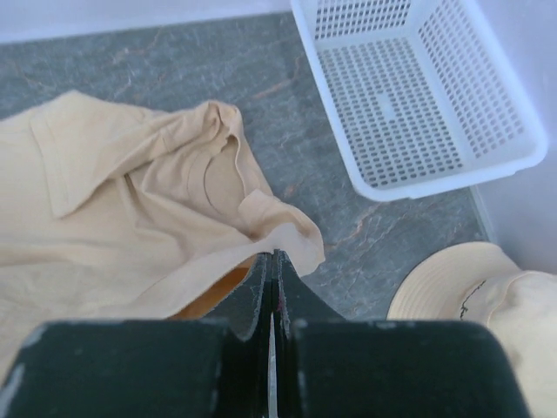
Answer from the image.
Please report the distance between the lens and the spot at (x=376, y=259). Answer: 48 centimetres
i need the depth for the spot at (x=278, y=89) Answer: 55 centimetres
If you stretched a string from the spot at (x=380, y=41) straight to the spot at (x=376, y=259), how long would it be? Answer: 38 centimetres
what is distance of the spot at (x=503, y=38) to the camera Answer: 46 centimetres
